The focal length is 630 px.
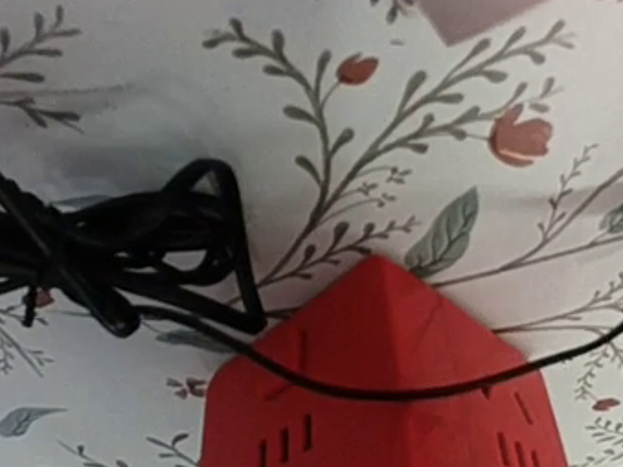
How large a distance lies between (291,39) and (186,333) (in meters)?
0.07

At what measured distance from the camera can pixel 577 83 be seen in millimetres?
100

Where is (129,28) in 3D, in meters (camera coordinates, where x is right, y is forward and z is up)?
(-0.028, 0.092, 0.032)

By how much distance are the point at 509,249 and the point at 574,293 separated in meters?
0.02

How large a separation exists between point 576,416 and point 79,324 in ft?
0.46

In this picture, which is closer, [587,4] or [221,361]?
[587,4]

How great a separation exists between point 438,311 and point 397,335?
0.78 inches

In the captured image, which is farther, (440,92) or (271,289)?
(271,289)

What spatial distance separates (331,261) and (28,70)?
0.07m

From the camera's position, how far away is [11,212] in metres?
0.09

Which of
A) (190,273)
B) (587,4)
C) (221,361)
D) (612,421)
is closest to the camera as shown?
(587,4)

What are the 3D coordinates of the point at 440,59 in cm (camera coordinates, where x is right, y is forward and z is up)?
(2.1, 9.7, 2.8)

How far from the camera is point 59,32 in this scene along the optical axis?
9.2cm

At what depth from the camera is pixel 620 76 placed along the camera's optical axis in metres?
0.10

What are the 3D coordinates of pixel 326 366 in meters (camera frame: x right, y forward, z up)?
(0.003, 0.115, -0.025)

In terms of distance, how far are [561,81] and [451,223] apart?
0.116 feet

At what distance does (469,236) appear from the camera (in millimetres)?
122

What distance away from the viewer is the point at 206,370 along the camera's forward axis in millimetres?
149

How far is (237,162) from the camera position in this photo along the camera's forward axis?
0.11 metres

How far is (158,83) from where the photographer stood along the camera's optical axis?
0.10 metres

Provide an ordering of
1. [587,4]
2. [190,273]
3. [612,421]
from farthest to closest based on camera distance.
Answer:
[612,421] → [190,273] → [587,4]

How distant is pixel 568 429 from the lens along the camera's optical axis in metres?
0.17
